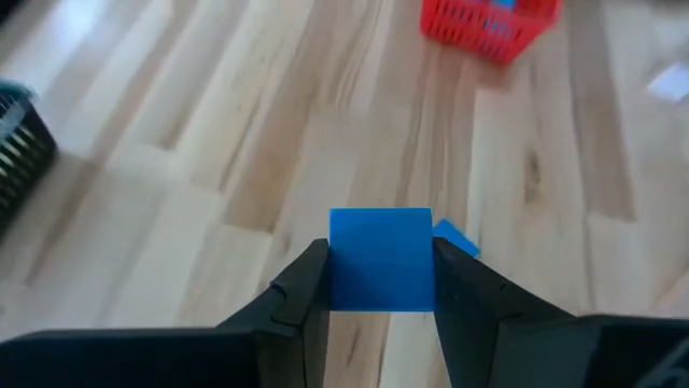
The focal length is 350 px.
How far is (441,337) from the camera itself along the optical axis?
0.289ft

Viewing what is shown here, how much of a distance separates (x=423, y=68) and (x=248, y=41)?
0.16 meters

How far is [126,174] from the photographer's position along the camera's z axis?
251mm

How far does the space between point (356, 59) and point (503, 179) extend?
164 mm

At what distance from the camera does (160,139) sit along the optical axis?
0.871 ft

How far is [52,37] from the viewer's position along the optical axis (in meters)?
0.30

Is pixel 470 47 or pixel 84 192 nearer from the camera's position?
pixel 84 192

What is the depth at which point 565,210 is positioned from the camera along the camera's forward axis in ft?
0.87

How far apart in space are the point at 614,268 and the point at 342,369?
0.21 meters

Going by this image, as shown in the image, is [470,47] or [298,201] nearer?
[298,201]

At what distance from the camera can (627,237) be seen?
260 mm

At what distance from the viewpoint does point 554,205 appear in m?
0.27

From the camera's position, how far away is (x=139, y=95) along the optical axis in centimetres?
28.1

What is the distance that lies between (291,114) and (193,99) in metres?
0.08

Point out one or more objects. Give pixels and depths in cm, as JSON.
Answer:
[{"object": "blue cube", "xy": [379, 257], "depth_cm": 9.8}]

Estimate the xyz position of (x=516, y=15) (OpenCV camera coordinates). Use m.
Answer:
(0.135, -0.145, 0.276)

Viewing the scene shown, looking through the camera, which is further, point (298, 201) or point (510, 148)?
point (510, 148)

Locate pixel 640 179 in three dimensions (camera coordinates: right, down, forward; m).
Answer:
(0.240, -0.015, 0.283)
